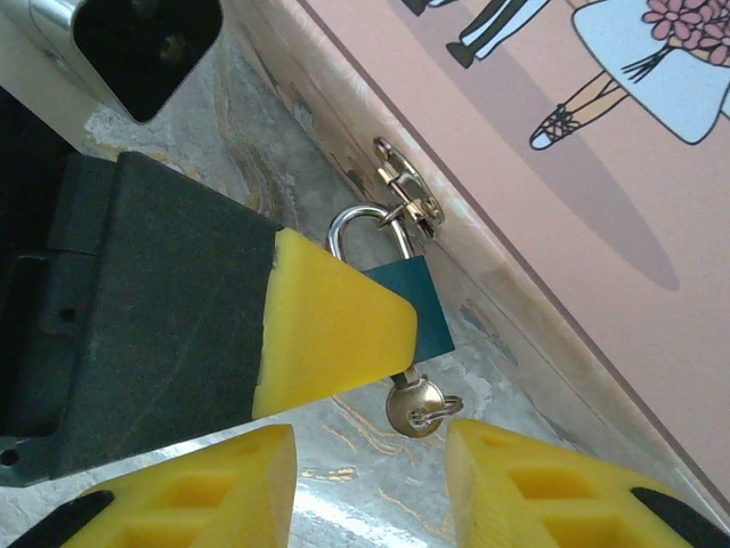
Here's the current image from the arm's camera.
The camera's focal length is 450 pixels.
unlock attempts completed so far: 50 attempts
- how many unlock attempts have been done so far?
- 50 attempts have been done so far.
- Where is the padlock at <424, 306> vertically relative to where my hand is pointing, in the wrist camera image? Use centimetres.
- Up: 1.9 cm.
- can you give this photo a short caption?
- unlocking a pink cartoon box
- What's the left/right, up/down, in/out move that gets the jaws onto the pink box at <593, 228>? Use centimetres.
- Right: 5.1 cm; up: 3.8 cm; forward: 2.7 cm.
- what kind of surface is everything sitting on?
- it's a shiny grey marble-look surface with gold veins.
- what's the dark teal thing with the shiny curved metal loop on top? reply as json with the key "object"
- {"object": "padlock"}
